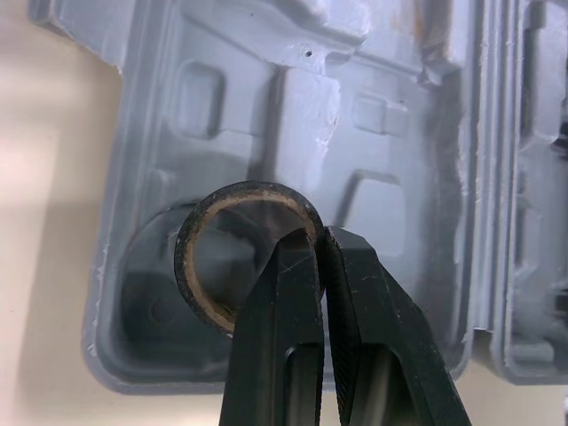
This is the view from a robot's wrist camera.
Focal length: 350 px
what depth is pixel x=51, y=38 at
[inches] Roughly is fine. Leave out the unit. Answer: 4
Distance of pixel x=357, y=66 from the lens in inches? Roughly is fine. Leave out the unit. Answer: 5
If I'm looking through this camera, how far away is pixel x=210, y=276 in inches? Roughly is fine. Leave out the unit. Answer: 4
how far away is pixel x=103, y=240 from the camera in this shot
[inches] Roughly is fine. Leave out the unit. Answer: 3
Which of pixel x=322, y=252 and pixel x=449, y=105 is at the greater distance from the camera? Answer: pixel x=449, y=105
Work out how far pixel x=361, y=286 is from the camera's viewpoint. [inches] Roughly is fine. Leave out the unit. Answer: 3
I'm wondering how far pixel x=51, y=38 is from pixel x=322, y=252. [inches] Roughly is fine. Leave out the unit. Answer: 4
